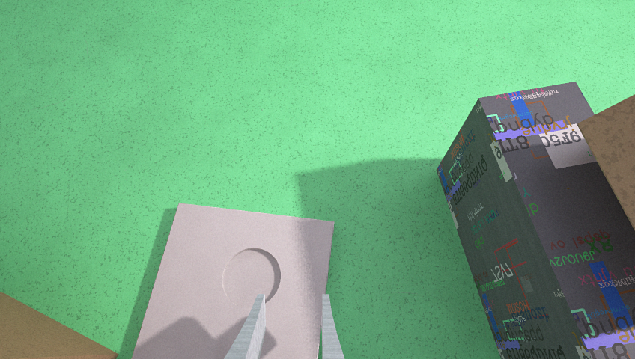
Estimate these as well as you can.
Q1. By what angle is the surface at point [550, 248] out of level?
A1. 0 degrees.

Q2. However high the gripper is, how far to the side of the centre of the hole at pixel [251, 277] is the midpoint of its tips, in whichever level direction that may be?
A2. 1.2 inches.

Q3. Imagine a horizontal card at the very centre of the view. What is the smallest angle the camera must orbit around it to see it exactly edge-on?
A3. 66 degrees.

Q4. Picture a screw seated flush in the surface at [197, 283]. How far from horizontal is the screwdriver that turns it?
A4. 90 degrees.

